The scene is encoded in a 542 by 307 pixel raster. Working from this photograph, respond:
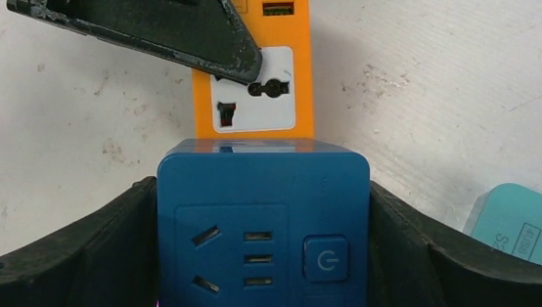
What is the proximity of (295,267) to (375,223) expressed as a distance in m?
0.025

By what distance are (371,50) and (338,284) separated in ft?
0.549

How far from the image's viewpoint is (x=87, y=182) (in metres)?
0.282

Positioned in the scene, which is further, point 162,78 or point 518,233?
point 162,78

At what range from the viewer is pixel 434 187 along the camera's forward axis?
0.222 meters

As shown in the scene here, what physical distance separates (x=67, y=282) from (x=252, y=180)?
0.054 meters

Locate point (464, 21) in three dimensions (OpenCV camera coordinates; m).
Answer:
(0.110, -0.075, 0.238)

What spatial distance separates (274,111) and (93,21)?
0.252ft

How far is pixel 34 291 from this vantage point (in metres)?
0.062

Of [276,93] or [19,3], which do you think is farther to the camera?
[276,93]

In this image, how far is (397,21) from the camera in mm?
248

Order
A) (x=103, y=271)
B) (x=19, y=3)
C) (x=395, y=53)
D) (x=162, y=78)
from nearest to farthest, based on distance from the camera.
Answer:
(x=103, y=271)
(x=19, y=3)
(x=395, y=53)
(x=162, y=78)

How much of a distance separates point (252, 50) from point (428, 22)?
13.2 centimetres

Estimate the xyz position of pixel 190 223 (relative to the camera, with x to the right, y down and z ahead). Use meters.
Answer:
(-0.021, 0.018, 0.114)

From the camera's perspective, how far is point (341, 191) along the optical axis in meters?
0.118

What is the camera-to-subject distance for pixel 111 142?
28.4 cm

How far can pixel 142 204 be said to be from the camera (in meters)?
0.117

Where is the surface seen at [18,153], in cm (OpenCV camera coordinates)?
(-18.3, 0.0, 30.5)

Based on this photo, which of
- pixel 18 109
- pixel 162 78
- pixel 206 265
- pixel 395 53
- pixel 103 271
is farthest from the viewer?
pixel 18 109

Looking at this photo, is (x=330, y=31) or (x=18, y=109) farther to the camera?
(x=18, y=109)

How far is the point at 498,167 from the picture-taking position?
0.708ft

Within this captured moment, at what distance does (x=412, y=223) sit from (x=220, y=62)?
0.096 m

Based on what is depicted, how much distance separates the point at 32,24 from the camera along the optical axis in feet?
1.088
